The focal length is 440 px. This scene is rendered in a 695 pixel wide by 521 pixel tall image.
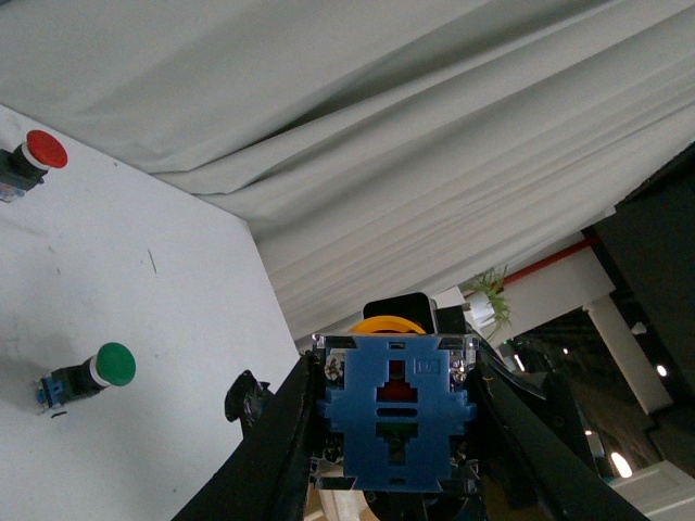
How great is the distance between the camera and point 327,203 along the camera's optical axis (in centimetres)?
97.8

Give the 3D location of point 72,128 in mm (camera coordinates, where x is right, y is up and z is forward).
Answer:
(-337, 168, 523)

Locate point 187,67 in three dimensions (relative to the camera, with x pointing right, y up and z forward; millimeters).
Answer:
(-180, 221, 479)

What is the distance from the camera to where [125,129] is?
1.800ft

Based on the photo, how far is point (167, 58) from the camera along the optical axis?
0.457 m

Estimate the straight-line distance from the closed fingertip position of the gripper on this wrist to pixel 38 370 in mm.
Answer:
387

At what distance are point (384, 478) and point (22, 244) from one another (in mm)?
462

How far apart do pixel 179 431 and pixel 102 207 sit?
0.292 m

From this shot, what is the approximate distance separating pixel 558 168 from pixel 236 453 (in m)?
1.439

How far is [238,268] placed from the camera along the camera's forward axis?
848 millimetres

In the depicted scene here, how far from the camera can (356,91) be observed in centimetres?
63.0

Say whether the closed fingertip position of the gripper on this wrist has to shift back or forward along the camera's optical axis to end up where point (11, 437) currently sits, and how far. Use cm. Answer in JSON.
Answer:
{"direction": "forward", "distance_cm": 22.2}

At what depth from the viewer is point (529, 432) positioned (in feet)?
0.242

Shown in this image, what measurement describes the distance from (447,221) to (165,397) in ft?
3.318

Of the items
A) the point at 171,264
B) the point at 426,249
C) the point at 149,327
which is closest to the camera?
the point at 149,327

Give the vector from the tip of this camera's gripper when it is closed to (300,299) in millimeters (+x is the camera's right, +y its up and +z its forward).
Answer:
(-166, -85, 1311)

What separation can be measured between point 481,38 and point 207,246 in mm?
549

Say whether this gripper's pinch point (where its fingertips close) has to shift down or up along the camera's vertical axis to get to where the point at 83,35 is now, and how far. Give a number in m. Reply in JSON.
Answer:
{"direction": "up", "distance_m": 0.237}

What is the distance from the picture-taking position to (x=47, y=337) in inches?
15.29

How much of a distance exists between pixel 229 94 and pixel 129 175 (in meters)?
0.214

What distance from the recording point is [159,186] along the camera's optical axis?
2.289 ft

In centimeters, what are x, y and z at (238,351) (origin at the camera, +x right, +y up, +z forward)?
(-17.9, -13.8, 70.3)

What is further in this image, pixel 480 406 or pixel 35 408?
pixel 35 408

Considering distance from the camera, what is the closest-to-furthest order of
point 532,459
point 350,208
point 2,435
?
point 532,459 → point 2,435 → point 350,208

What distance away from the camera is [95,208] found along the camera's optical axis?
0.528 meters

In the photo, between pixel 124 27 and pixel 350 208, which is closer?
pixel 124 27

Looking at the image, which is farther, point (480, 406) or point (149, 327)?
point (149, 327)
